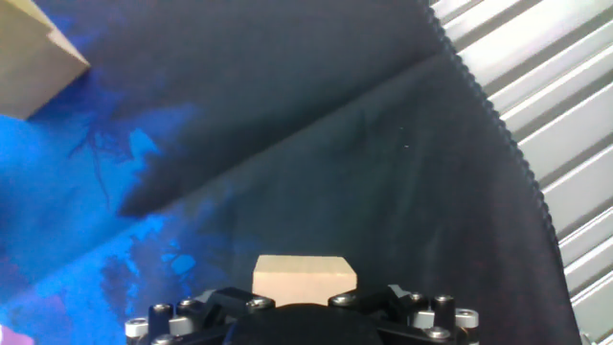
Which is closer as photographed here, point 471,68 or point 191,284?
point 191,284

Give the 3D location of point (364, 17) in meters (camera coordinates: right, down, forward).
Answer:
(0.040, -0.110, 0.317)

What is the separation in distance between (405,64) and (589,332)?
237mm

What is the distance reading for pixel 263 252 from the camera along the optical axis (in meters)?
0.305

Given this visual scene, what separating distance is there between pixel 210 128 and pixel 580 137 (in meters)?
0.273

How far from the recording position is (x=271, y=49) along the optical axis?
12.29 inches

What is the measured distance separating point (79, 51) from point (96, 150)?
0.071 meters

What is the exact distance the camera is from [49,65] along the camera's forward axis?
27.1 cm

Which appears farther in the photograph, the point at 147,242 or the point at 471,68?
the point at 471,68

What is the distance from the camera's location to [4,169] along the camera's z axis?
0.976 ft

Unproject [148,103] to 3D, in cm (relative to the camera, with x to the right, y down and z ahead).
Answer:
(-11.3, -4.5, 30.5)

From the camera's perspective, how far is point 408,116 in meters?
0.316

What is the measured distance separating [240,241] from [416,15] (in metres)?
0.208

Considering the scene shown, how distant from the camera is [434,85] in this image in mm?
318

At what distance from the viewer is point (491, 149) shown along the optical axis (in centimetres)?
31.7

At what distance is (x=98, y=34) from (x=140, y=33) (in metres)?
0.029

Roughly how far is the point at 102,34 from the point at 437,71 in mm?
241

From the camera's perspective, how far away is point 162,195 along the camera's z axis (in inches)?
11.92

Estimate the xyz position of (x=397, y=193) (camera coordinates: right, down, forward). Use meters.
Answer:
(0.064, 0.018, 0.312)

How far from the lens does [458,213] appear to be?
31.4 cm
